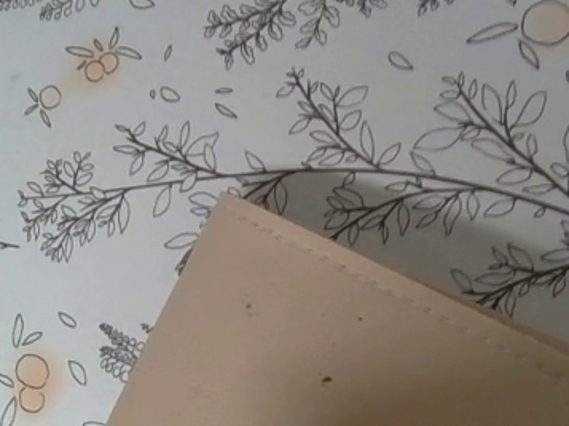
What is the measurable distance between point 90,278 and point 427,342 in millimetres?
81

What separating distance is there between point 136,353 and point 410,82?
0.081 meters

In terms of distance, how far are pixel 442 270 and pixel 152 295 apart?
0.201 feet

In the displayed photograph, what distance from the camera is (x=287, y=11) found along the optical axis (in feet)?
0.449

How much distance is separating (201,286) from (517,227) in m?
0.060

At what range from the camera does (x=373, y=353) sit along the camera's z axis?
9.3cm

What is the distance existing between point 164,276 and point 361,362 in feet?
0.185

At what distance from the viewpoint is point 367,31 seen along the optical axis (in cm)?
13.2

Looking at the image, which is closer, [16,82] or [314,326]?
[314,326]

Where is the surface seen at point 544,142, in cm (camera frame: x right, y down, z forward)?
(4.9, -1.3, 12.0)

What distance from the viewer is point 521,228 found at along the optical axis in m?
0.118

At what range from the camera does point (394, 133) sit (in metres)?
0.127

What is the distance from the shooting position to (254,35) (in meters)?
0.138

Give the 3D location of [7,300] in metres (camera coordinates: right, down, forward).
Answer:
(-0.065, 0.021, 0.143)

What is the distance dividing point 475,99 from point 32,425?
0.118 metres

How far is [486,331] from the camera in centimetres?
8.9

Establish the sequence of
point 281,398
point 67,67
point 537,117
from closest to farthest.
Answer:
point 281,398 → point 537,117 → point 67,67

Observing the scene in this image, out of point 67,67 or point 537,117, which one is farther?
point 67,67

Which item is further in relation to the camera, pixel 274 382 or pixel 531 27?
pixel 531 27

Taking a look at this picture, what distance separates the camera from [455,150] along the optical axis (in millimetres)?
123

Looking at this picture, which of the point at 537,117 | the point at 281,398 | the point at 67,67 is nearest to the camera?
the point at 281,398

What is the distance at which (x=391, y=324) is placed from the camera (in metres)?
0.093

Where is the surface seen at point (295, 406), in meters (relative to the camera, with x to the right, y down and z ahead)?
(0.002, 0.030, 0.096)
